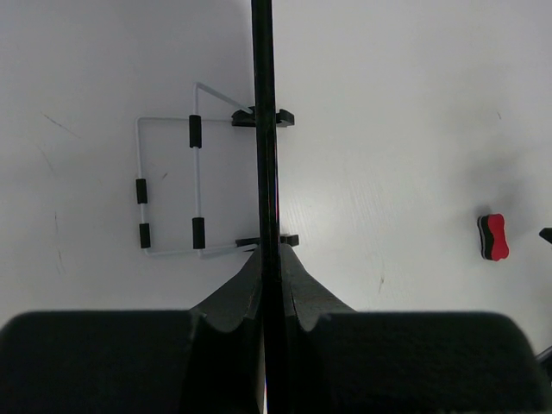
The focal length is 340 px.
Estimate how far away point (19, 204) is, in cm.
32.9
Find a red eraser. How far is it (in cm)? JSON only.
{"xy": [495, 249], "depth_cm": 52.2}
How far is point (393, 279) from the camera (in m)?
0.475
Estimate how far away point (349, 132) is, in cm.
45.8
